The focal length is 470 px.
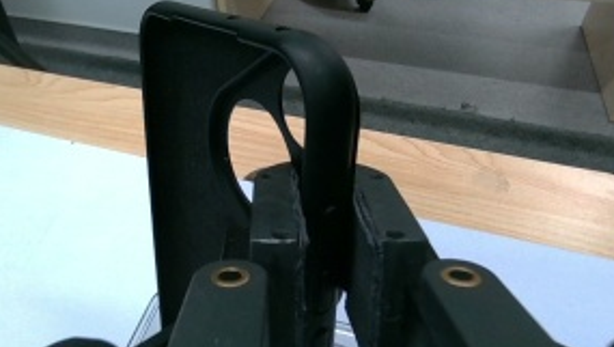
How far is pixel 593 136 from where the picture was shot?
52.16 inches

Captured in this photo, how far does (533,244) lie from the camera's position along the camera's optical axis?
0.275 meters

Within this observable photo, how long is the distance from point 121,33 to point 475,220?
1.521 metres

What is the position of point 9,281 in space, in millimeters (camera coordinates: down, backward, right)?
(60, -249, -165)

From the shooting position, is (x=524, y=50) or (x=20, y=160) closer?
(x=20, y=160)

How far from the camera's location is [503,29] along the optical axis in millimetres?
1727

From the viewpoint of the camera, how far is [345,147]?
3.48 inches

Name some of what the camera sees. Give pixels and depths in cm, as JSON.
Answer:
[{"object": "case", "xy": [248, 143], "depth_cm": 36.3}]

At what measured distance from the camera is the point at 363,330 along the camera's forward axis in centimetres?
8.3

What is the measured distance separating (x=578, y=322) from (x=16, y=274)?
11.79 inches

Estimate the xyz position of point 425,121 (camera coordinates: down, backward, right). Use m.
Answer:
(-0.148, -1.358, 0.336)

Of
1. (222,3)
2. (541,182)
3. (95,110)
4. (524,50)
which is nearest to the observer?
(541,182)

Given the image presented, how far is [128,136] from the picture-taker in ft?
1.196

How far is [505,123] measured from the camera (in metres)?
1.358

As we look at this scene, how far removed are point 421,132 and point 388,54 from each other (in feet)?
1.296

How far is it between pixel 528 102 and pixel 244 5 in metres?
0.942

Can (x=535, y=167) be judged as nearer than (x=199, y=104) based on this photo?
No

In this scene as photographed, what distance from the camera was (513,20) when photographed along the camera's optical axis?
5.835 ft
